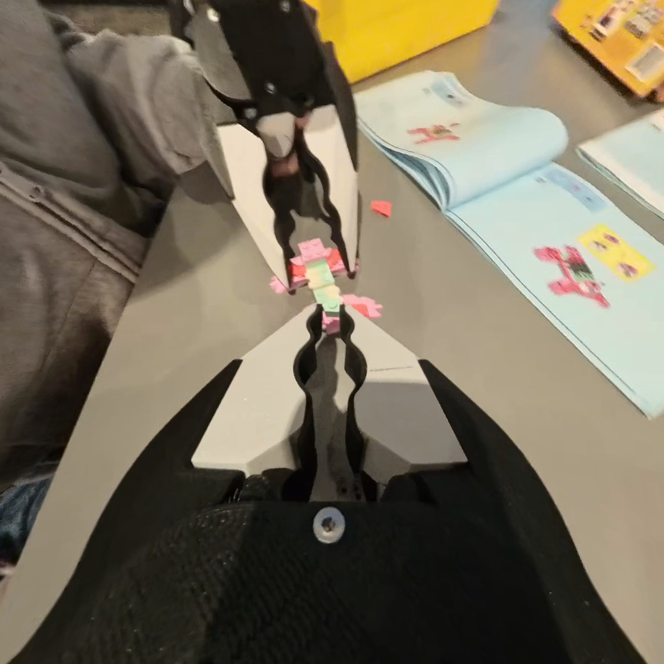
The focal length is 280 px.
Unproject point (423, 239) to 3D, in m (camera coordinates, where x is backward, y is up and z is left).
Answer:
(-0.230, 0.077, -0.075)

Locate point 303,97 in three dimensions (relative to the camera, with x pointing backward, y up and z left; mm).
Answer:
(-173, 145, 18)

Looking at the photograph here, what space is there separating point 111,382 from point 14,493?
202mm

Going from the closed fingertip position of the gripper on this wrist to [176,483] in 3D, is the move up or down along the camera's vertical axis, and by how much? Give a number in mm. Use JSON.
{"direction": "down", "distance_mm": 47}

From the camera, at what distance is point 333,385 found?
0.18 metres

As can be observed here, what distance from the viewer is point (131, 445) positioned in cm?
17.1

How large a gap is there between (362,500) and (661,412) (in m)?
0.19

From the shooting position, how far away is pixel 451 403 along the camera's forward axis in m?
0.08

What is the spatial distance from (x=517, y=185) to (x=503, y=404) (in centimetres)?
20.0

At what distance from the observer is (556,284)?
0.21 m

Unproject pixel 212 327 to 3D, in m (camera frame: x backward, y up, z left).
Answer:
(-0.202, 0.003, 0.087)

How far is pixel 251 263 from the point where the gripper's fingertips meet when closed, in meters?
0.10

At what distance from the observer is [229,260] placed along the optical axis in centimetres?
22.7

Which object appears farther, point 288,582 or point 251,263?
point 251,263

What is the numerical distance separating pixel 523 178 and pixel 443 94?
147 millimetres

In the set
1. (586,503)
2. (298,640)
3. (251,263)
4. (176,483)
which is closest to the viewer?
(298,640)

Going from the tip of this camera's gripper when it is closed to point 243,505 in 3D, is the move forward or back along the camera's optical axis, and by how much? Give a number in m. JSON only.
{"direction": "back", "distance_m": 0.100}

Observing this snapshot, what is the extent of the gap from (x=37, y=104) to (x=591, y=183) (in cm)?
42.8

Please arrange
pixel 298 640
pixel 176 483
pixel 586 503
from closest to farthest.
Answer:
pixel 298 640
pixel 176 483
pixel 586 503

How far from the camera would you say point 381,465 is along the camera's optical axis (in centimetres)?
6.9

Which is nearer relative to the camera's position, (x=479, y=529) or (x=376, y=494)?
(x=479, y=529)

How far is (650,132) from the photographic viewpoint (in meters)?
0.27

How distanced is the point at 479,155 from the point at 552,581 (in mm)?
275

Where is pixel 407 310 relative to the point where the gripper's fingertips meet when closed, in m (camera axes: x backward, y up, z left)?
(-0.051, 0.003, -0.056)

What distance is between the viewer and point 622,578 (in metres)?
0.14

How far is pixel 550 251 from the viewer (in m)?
0.22

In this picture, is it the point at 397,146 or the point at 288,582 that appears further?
the point at 397,146
